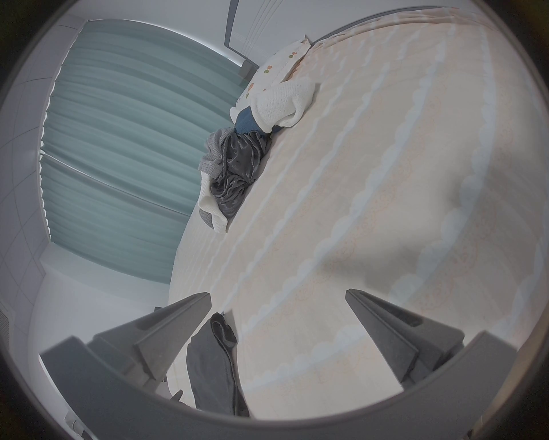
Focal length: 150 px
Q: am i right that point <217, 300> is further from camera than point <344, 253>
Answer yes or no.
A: yes
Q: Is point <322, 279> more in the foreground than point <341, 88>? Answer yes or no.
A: yes
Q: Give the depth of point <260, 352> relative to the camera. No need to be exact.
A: 15 centimeters
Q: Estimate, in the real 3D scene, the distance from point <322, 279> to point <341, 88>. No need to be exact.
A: 30 centimeters
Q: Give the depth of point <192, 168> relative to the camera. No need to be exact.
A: 142 centimeters
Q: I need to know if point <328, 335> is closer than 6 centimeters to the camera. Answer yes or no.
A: no
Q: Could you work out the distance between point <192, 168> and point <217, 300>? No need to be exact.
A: 154 centimeters
